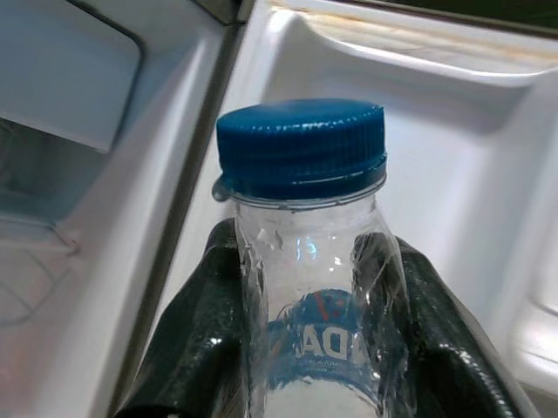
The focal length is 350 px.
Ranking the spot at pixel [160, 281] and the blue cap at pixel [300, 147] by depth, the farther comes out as the spot at pixel [160, 281].
